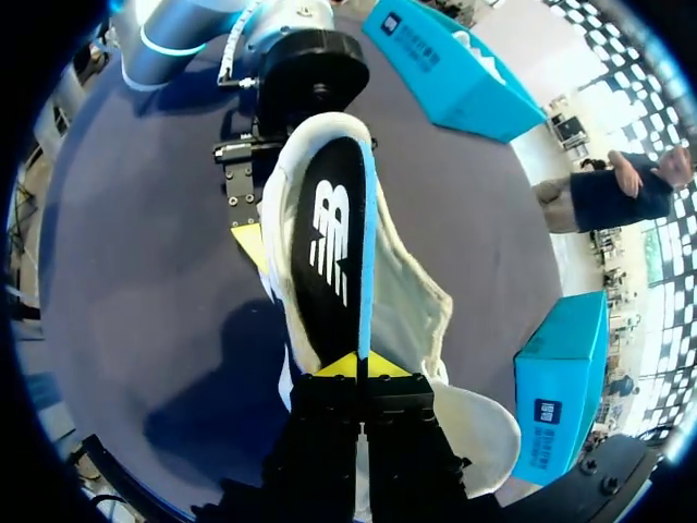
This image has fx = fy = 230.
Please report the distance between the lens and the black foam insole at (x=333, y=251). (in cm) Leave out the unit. 10.4
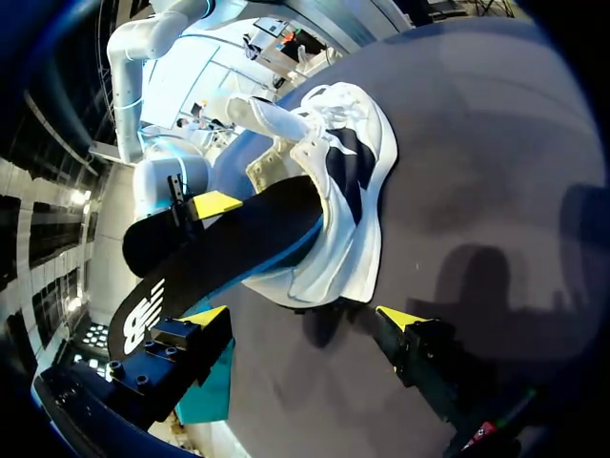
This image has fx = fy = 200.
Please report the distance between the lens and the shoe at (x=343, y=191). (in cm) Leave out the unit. 15.9
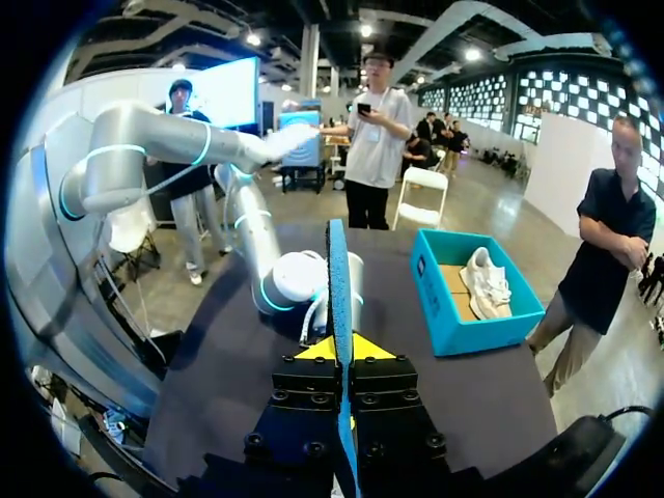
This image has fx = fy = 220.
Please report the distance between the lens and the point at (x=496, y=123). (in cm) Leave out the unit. 489.4
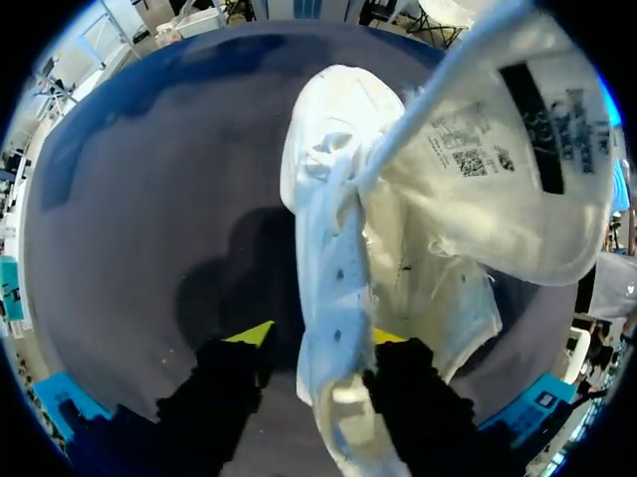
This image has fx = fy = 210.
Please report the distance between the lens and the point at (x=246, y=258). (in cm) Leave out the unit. 15.6
